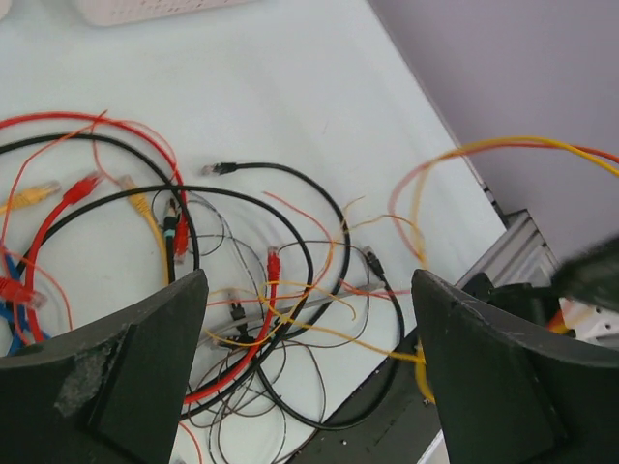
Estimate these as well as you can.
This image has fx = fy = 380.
Weighing pixel (464,305) against pixel (589,123) for camera distance, the nearer is pixel (464,305).
The segment joining pixel (464,305) and pixel (202,255) has a length of 34.1 cm.
Relative to the camera, pixel (453,198) sits at a depth of 63.9 cm.
As far as I can tell, pixel (549,20) is 57.0 cm from the camera.
From where the picture was taken, pixel (154,38) is about 44.9 cm away.
